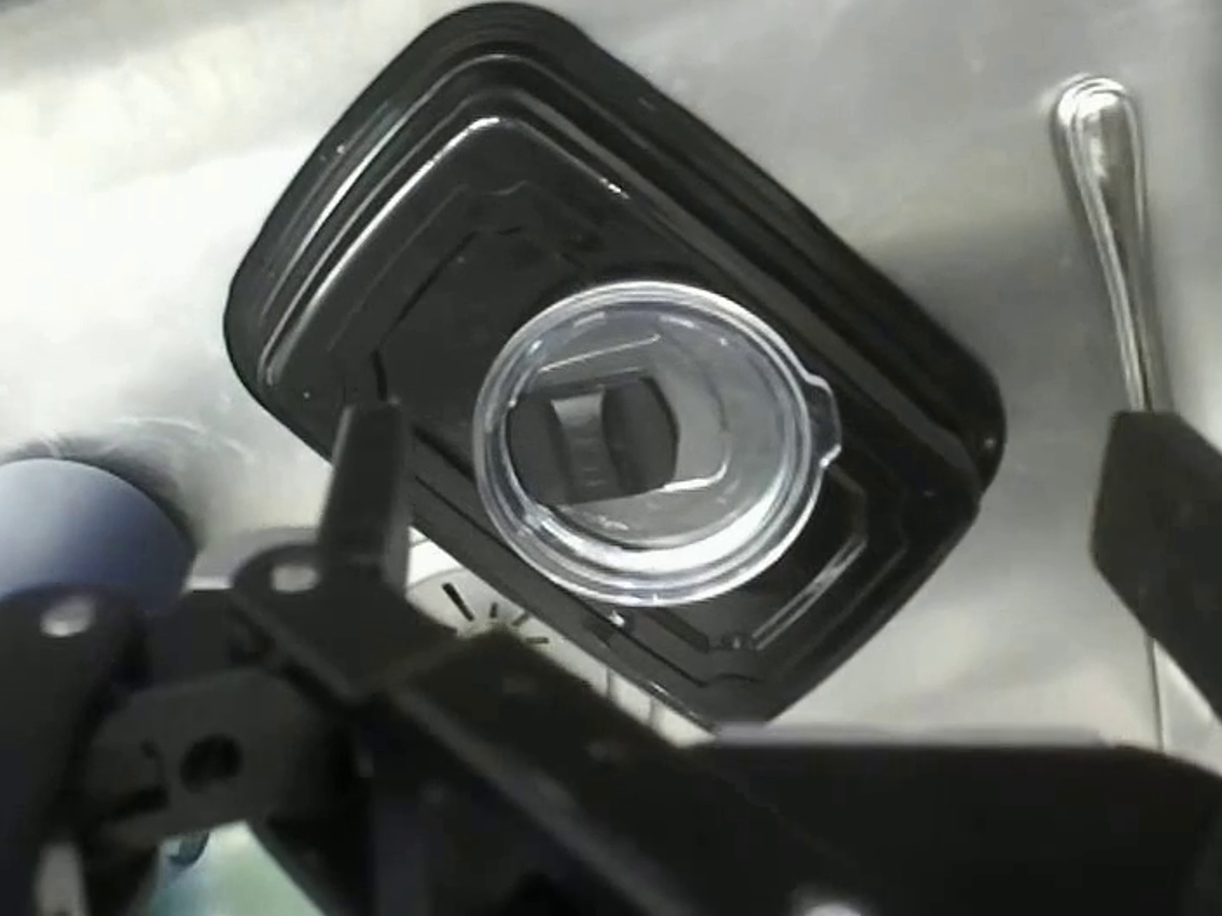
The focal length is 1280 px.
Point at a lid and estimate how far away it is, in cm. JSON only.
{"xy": [654, 414], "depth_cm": 33.6}
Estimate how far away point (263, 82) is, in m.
0.374
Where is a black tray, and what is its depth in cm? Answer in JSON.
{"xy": [515, 179], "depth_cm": 33.1}
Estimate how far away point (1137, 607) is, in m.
0.152
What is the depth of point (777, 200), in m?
0.357
